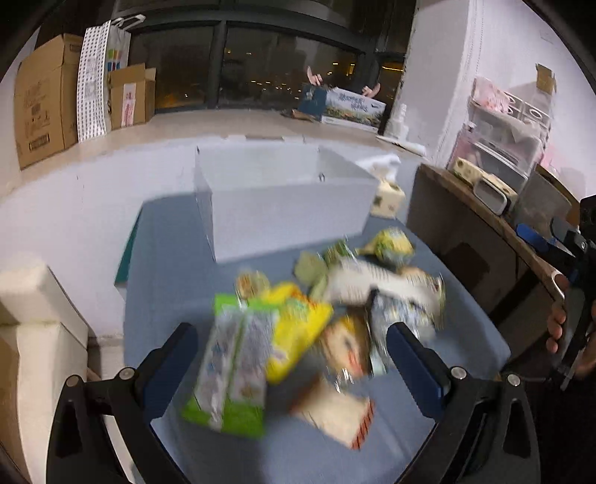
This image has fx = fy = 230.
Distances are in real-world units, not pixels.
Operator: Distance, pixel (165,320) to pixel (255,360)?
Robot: Approx. 4.8 inches.
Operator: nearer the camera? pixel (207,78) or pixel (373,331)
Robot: Pixel (373,331).
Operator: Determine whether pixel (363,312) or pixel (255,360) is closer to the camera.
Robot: Pixel (255,360).
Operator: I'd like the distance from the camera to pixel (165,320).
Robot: Approx. 9.3 inches.
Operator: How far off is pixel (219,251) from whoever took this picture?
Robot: Approx. 12.1 inches.
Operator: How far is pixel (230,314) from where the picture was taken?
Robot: Approx. 9.7 inches.
